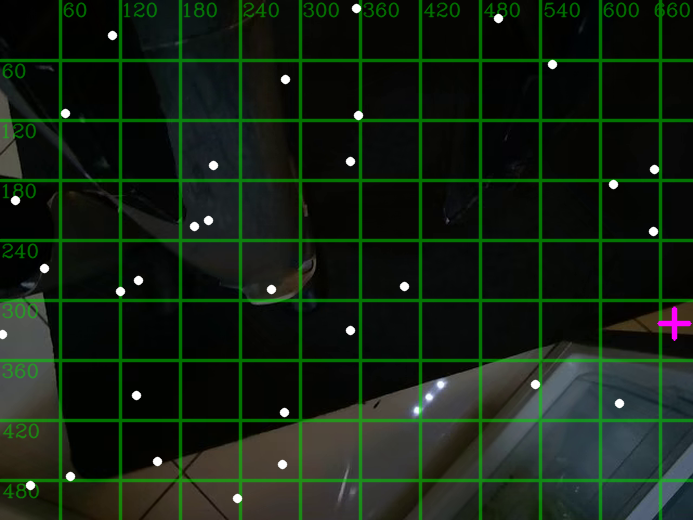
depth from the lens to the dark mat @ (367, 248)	24.0 inches.
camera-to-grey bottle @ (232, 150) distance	5.0 inches.
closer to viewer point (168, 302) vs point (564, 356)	Point (564, 356).
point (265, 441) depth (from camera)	23.0 inches.
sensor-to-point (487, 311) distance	23.2 inches.
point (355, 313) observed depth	23.6 inches.
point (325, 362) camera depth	23.3 inches.
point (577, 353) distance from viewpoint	19.3 inches.
